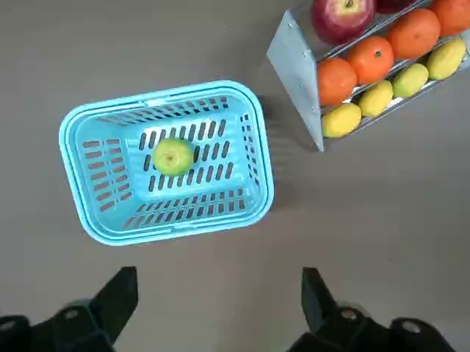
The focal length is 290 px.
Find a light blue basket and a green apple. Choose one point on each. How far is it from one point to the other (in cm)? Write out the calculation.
Light blue basket: at (158, 96), depth ~ 43.4 cm
Green apple: at (173, 157), depth ~ 56.1 cm
Difference across the image ~ 8.3 cm
Depth difference = 56.1 - 43.4 = 12.7 cm
Distance = sqrt(difference across the image**2 + depth difference**2) = sqrt(8.3**2 + 12.7**2) = 15.2 cm
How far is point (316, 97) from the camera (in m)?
0.446
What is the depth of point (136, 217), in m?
0.542
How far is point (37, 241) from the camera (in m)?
0.657
